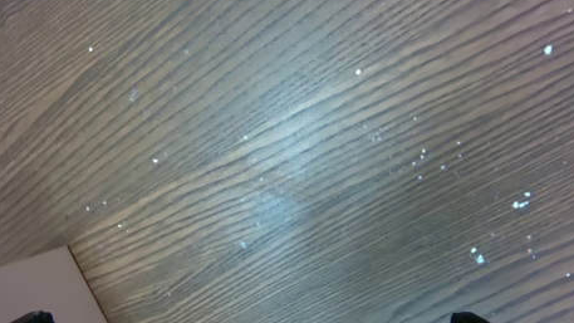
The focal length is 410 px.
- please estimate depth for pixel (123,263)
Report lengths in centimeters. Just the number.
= 33.2
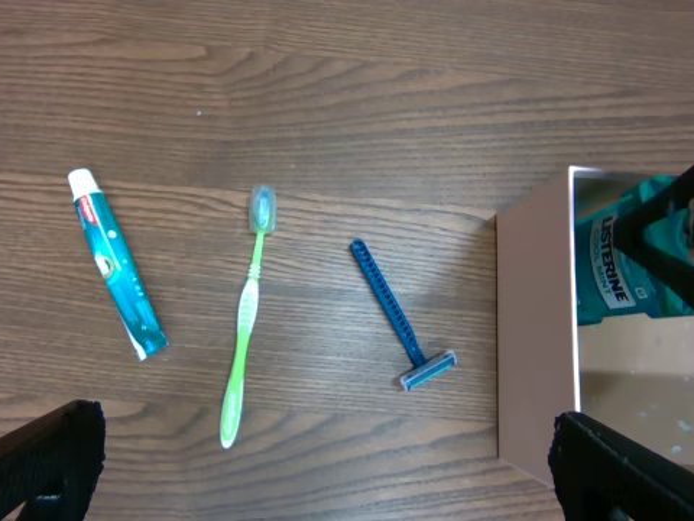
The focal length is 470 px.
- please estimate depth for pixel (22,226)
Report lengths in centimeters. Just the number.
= 33.5
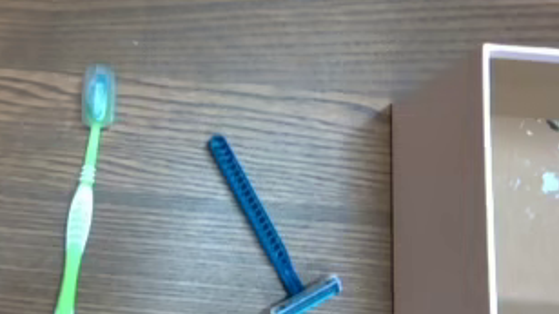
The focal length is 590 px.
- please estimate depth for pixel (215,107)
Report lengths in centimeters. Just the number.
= 36.3
